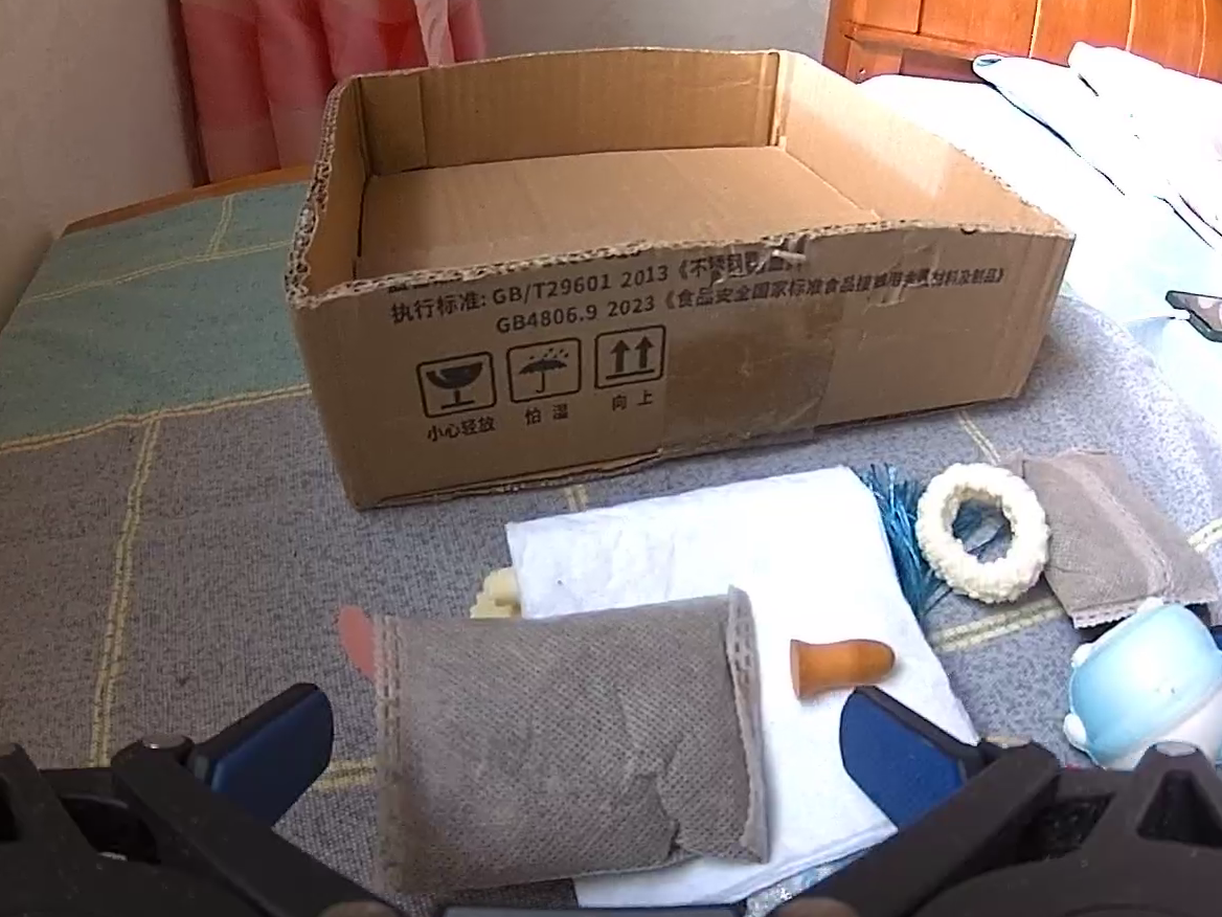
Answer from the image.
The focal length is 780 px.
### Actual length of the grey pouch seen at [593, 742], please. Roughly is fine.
Somewhere around 8 cm.

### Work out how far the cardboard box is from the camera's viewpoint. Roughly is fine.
The camera is 19 cm from the cardboard box.

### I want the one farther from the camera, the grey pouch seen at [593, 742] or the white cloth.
Looks like the white cloth.

